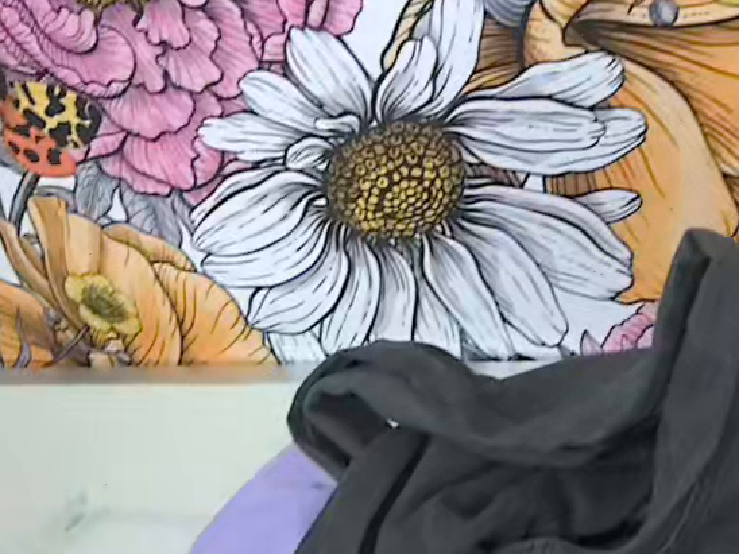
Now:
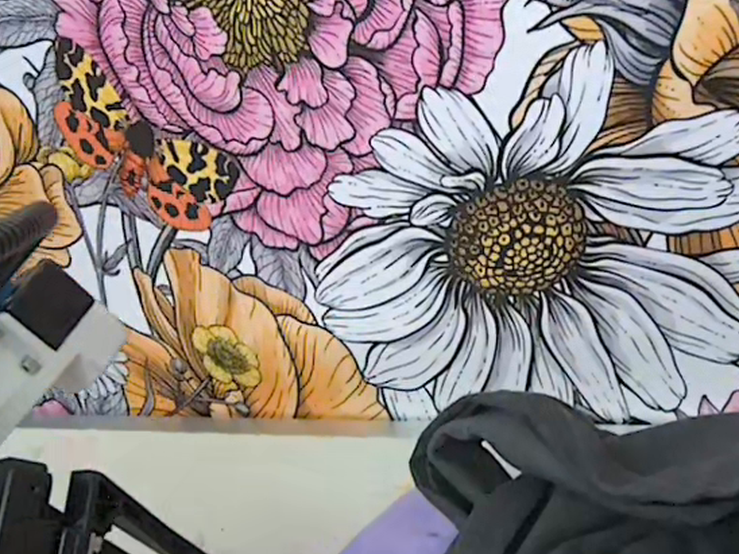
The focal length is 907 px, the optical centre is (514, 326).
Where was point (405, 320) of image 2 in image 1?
[286, 264]
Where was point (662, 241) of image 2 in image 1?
[539, 182]
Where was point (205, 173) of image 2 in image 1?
[65, 116]
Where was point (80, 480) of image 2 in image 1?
moved
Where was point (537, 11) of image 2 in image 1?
out of view
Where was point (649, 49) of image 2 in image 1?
out of view
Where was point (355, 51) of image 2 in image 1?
out of view
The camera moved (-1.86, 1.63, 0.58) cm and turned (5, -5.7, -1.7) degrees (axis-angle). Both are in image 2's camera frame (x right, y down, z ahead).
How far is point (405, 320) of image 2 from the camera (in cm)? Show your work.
Same point in image 1: (286, 264)
Lens distortion: small
Without the rotation = (286, 264) rotated by (-5, 5.7, 1.7) degrees = (381, 338)
Parallax in x = 381 - 405 = -24 px
Pixels from centre = 381 - 514 = -133 px
Depth = (focal length · move right - pixels from centre · move ahead) / parallax = (907 · (-1.86) - (-133) · 0.58) / (-24) = (-1687.02 - (-77.14)) / (-24) = -1609.88 / (-24) = 67.1 cm
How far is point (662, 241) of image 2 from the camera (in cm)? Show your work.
Same point in image 1: (539, 182)
Lens distortion: small, but non-square pixels can throw off triangulation
Estimated depth ≈ 57.3 cm
